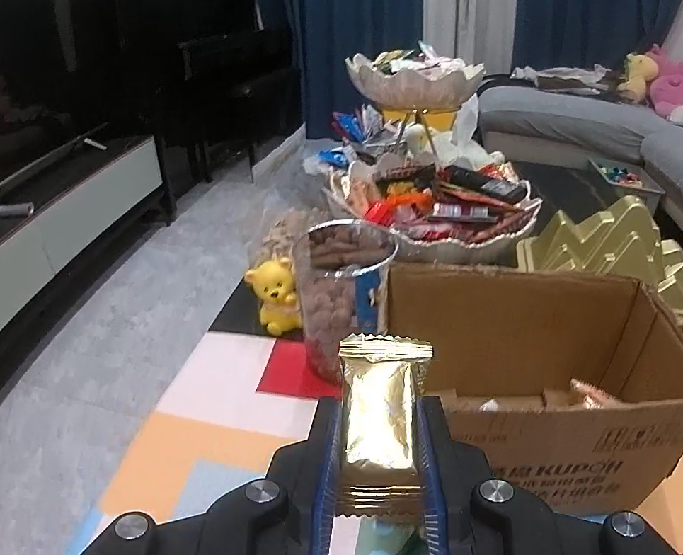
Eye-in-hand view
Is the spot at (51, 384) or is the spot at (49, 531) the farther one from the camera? spot at (51, 384)
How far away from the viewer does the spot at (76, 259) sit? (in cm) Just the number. 122.0
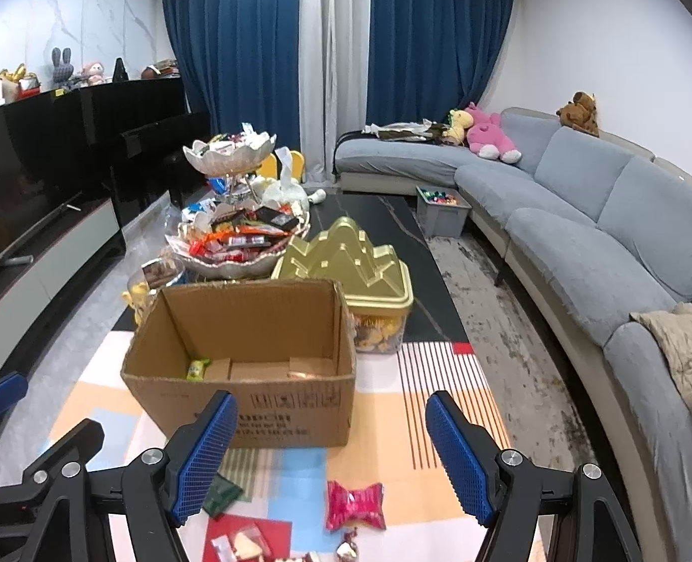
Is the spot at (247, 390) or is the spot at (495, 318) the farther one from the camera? spot at (495, 318)
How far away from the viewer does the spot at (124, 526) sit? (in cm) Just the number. 20.6
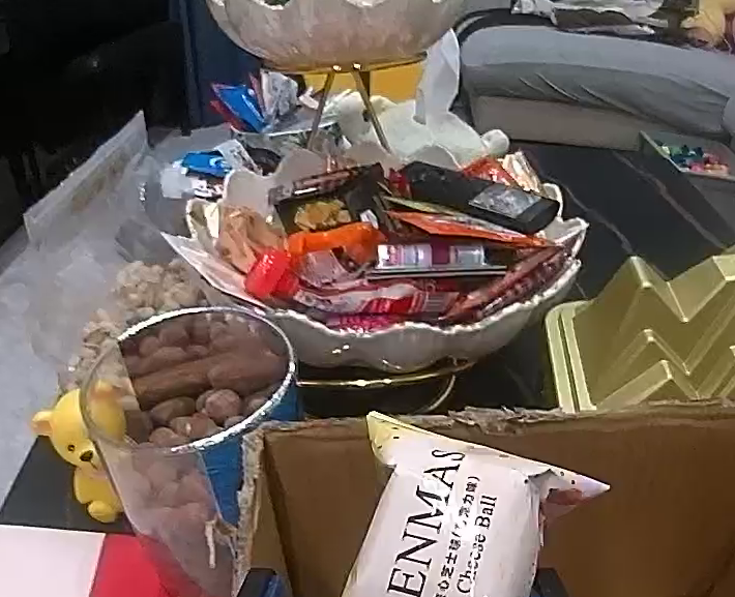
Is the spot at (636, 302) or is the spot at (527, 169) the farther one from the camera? spot at (527, 169)
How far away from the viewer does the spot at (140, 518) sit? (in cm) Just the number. 26.6
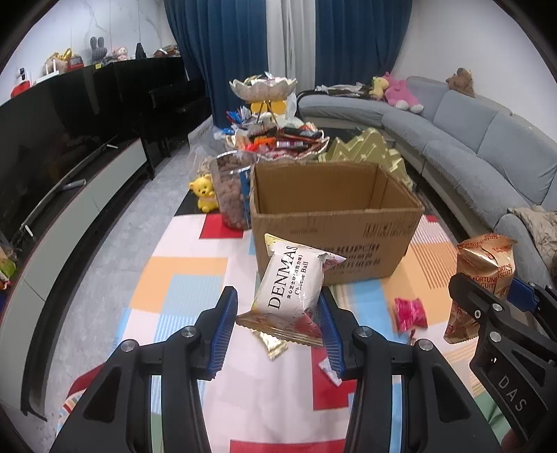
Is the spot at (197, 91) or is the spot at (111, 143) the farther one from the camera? spot at (197, 91)
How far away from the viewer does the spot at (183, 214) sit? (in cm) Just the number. 49.9
